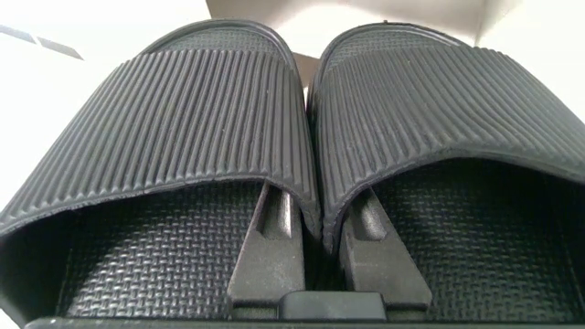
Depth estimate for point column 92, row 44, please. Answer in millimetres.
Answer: 708
